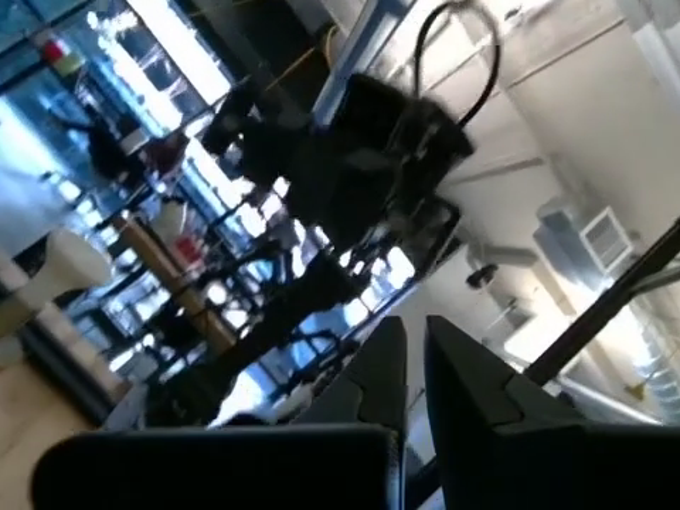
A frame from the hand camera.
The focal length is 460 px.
The z-distance from the camera to point (471,371) is 0.08 meters.
The 3D distance between point (471,371) and point (655,336) comes to 3.66 meters.
The 3D distance between point (6,87) and point (565,383) comes to 5.13 meters.
The z-distance from the camera to point (565,383) is 3.62 meters.
